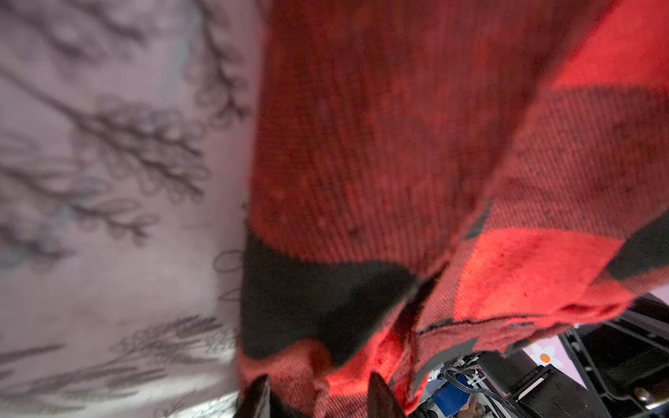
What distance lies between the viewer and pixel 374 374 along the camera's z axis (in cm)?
8.4

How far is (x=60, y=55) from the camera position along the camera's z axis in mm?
24

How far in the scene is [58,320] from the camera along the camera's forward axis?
3.7cm

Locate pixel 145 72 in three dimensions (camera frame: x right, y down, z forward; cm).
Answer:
(-1.9, -1.3, 2.8)

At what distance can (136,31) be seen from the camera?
26 mm

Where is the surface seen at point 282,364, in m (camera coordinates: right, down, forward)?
(-0.015, 0.042, 0.074)

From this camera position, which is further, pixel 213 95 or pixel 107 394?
pixel 107 394

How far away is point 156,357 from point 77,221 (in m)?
0.037

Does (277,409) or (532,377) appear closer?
(277,409)

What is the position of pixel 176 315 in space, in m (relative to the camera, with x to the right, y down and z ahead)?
(-0.031, 0.019, 0.050)

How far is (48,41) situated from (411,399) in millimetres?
157

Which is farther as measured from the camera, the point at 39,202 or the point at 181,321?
the point at 181,321

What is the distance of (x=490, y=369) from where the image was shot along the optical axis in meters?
0.401

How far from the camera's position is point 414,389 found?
0.386 feet

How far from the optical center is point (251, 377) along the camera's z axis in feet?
0.257

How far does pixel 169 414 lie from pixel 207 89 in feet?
0.281

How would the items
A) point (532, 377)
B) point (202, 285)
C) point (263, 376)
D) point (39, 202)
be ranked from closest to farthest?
point (39, 202)
point (202, 285)
point (263, 376)
point (532, 377)

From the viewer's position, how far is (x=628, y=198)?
0.209 ft

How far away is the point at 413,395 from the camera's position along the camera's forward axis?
12.1cm

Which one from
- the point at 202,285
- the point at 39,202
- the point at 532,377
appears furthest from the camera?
the point at 532,377

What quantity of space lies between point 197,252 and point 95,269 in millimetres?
13
